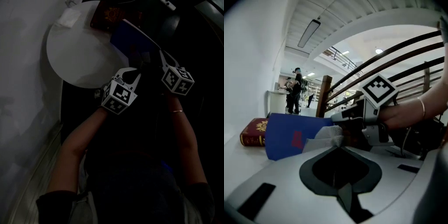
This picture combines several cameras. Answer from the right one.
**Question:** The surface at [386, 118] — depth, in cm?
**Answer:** 11.7 cm

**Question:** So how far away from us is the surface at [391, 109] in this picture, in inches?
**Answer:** 4.4 in

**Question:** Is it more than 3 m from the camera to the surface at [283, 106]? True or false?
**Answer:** false

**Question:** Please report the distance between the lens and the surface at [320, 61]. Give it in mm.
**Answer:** 2809 mm

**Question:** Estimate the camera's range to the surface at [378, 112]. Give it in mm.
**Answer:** 112 mm

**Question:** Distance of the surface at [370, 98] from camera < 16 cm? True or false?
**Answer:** true

